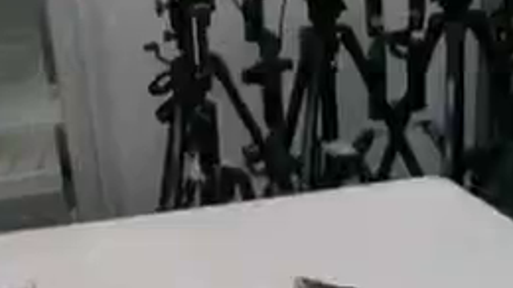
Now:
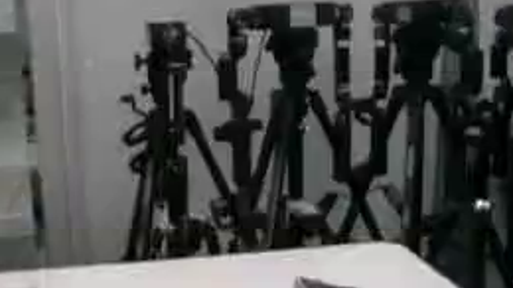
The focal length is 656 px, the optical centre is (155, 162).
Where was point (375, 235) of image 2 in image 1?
[416, 172]
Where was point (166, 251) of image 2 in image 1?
[199, 199]
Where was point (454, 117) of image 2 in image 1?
[497, 43]
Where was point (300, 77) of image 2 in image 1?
[330, 12]
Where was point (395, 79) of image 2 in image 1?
[432, 8]
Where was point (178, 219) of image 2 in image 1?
[210, 168]
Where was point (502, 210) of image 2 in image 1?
out of view
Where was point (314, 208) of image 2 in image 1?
[351, 148]
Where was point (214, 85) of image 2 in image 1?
[239, 26]
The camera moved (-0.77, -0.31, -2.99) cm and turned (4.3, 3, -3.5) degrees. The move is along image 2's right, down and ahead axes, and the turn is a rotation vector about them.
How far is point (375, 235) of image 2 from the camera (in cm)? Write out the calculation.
Same point in image 1: (416, 172)
Lens distortion: small
Without the rotation = (416, 172) rotated by (-4.3, -3, 3.5) degrees = (376, 235)
Parallax in x = 376 - 375 = 1 px, too small to triangulate
Estimated depth ~ 141.8 cm
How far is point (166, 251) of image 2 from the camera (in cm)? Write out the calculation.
Same point in image 1: (199, 199)
Lens distortion: small
Without the rotation = (199, 199) rotated by (-4.3, -3, 3.5) degrees = (161, 250)
Parallax in x = 161 - 166 = -5 px, too small to triangulate
Estimated depth ~ 122.4 cm
